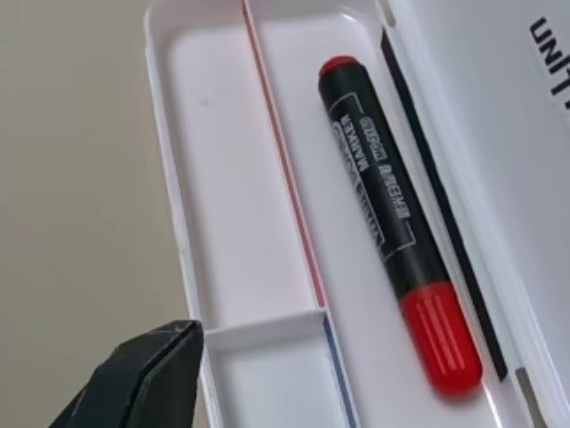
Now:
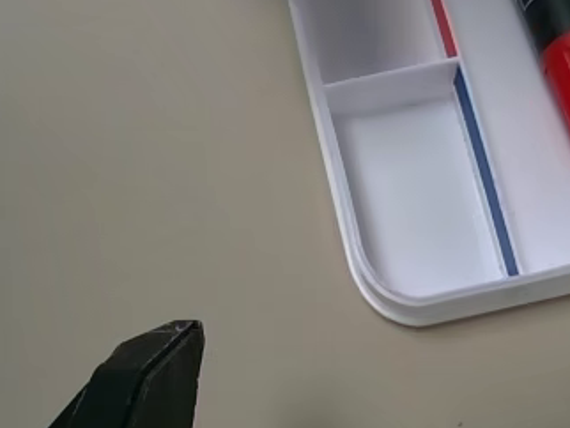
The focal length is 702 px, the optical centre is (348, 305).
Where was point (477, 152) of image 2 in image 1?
[343, 391]
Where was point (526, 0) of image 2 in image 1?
[386, 254]
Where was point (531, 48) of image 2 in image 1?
[391, 294]
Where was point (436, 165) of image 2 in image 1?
[307, 402]
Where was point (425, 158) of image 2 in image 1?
[298, 395]
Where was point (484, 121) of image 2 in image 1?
[350, 361]
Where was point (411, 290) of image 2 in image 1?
out of view
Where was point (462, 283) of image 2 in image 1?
out of view
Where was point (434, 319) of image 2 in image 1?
out of view
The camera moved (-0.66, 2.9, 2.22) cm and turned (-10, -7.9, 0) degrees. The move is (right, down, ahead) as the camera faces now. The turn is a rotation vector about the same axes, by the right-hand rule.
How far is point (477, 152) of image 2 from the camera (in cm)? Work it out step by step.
Same point in image 1: (343, 391)
Lens distortion: small
Corrected for the turn = (343, 391) rotated by (10, 7.9, 0) degrees = (440, 268)
Shift in y = 268 - 152 = 116 px
Pixels from centre = 268 - 305 = -37 px
Depth = (focal length × move down - pixels from centre × move ahead) / shift = (702 × 2.9 - (-37) × 2.22) / 116 = (2035.8 - (-82.14)) / 116 = 2117.94 / 116 = 18.3 cm
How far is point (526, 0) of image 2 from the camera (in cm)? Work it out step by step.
Same point in image 1: (386, 254)
Lens distortion: small
Corrected for the turn = (386, 254) rotated by (10, 7.9, 0) degrees = (487, 126)
Shift in y = 126 - 0 = 126 px
Pixels from centre = 126 - 305 = -179 px
Depth = (focal length × move down - pixels from centre × move ahead) / shift = (702 × 2.9 - (-179) × 2.22) / 126 = (2035.8 - (-397.38)) / 126 = 2433.18 / 126 = 19.3 cm
